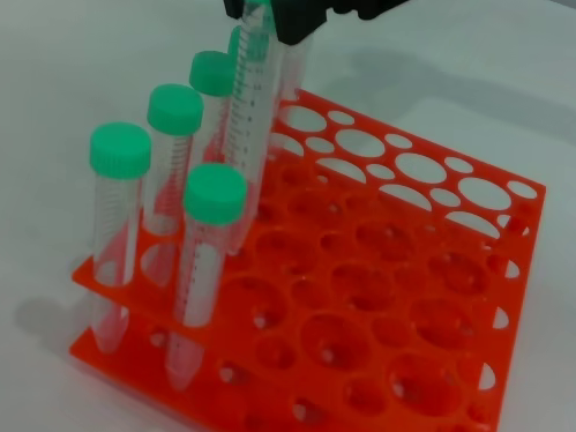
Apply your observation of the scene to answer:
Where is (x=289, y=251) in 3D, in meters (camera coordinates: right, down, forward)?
(0.001, 0.016, 0.315)

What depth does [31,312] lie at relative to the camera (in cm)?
31.3

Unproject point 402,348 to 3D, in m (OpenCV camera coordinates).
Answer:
(0.045, 0.052, 0.282)

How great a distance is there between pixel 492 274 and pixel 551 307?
8.1cm

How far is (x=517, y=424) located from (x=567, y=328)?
0.271 feet

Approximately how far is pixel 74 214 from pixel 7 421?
4.97 inches

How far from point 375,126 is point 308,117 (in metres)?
0.086

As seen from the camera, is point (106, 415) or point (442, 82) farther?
point (442, 82)

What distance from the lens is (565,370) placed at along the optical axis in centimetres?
36.5

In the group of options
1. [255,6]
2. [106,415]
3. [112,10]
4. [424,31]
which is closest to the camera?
[255,6]

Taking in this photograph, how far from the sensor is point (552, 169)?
523mm

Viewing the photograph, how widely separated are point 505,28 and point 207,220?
0.586 m

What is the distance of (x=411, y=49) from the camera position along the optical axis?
0.635 metres

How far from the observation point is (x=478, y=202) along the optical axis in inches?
18.40

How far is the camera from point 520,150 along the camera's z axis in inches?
21.04

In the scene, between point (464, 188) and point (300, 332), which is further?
point (464, 188)

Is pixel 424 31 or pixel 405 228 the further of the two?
pixel 424 31

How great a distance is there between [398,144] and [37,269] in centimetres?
23.4

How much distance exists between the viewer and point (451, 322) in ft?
1.030

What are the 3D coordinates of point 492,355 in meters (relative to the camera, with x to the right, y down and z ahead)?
(0.082, 0.056, 0.290)

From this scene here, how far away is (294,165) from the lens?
374mm

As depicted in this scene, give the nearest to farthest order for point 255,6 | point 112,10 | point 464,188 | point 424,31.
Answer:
point 255,6
point 464,188
point 112,10
point 424,31

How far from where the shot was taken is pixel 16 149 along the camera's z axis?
0.399m
